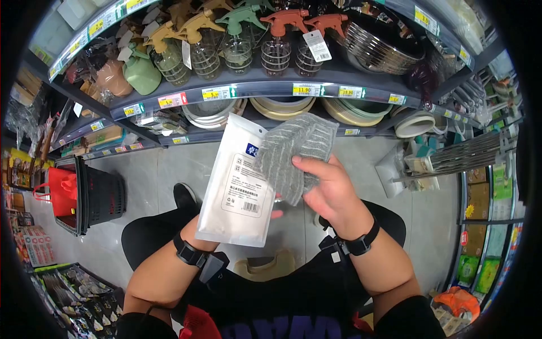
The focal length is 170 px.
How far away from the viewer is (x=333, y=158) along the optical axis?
271 millimetres

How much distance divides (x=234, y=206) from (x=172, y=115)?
1.846ft

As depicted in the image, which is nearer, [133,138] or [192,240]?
[192,240]

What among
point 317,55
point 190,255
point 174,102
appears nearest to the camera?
point 190,255

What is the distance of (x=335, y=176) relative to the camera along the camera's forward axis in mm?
226

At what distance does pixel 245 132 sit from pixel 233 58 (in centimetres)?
27.7

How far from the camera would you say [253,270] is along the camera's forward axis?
65.5 centimetres

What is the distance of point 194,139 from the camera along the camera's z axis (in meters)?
0.786

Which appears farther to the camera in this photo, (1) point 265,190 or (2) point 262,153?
(1) point 265,190

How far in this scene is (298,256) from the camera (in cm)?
83.9

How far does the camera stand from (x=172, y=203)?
0.833 m

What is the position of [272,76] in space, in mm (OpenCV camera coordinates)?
(18, -231, 427)

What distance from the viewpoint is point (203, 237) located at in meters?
0.232

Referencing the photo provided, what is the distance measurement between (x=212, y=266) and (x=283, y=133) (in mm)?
252

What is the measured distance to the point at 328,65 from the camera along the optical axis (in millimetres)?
412

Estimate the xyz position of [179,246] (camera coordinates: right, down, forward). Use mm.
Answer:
(-153, 148, 253)

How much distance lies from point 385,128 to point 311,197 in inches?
33.45

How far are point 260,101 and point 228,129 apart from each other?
0.391m

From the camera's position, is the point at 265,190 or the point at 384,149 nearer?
the point at 265,190

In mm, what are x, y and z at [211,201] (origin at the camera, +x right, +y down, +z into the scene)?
(-82, 58, 243)

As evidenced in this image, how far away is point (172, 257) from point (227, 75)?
45.3 cm

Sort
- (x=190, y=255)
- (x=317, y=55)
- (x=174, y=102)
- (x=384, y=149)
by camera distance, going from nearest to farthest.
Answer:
(x=190, y=255)
(x=317, y=55)
(x=174, y=102)
(x=384, y=149)

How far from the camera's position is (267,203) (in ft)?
1.009
